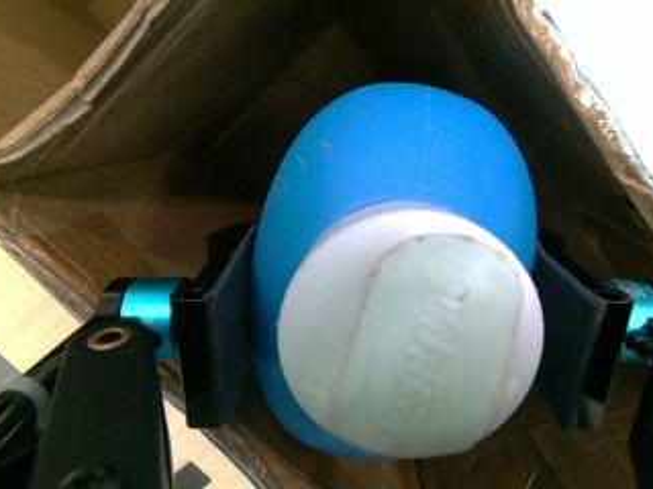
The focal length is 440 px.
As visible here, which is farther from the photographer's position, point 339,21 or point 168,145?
point 339,21

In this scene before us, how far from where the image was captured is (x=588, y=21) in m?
0.218

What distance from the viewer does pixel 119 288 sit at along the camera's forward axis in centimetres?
7.7

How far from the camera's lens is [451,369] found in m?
0.063

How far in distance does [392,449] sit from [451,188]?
44 millimetres

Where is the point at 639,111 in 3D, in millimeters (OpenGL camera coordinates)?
(165, 70, -226)

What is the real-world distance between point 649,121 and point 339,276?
0.245 meters

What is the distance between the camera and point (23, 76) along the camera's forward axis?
12.6 cm

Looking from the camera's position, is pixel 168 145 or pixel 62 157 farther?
pixel 168 145

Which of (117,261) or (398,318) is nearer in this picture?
(398,318)

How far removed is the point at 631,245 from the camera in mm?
77

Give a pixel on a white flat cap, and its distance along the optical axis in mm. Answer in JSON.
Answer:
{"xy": [394, 306], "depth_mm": 62}

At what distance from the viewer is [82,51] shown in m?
0.180

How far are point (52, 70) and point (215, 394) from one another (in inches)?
5.03

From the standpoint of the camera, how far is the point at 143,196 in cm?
13.4

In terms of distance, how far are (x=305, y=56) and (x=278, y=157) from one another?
0.178 ft

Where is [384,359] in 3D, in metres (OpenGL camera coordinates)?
(0.008, -0.017, -0.064)

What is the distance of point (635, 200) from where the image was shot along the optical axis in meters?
0.077
